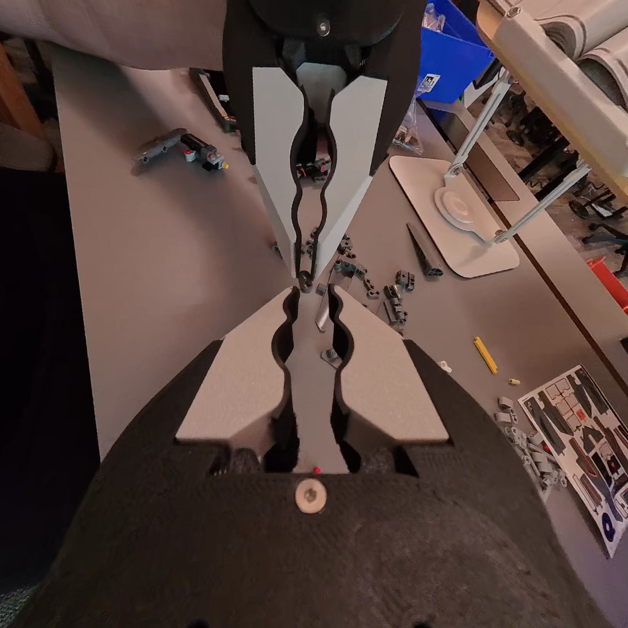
how far away is the surface at [191, 6] from the camera in this shot
Report lengths in mm. Number only.
Answer:
203
Guess how far the surface at [188, 428] is from the lens. Report lengths in mm. Number only.
Answer:
65
Please determine whether the surface at [29, 395] is closer to the camera than the surface at [125, 424]. Return a boolean.
Answer:
false
Straight-line distance, the surface at [29, 395] to the surface at [188, 428]? Report lengths in mm. Number only.
Answer:
328
How far is the surface at [191, 6] away from the surface at [125, 424]? Report lengths in mm. Number only.
Answer:
311
